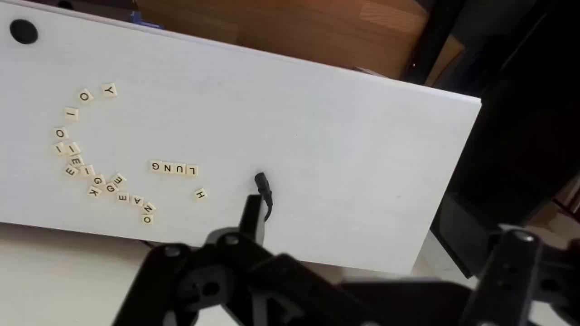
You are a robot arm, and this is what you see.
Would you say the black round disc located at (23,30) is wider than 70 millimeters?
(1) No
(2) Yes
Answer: 1
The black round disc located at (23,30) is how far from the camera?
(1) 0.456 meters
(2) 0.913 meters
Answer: 1
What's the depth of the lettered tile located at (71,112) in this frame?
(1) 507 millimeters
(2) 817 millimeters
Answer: 1
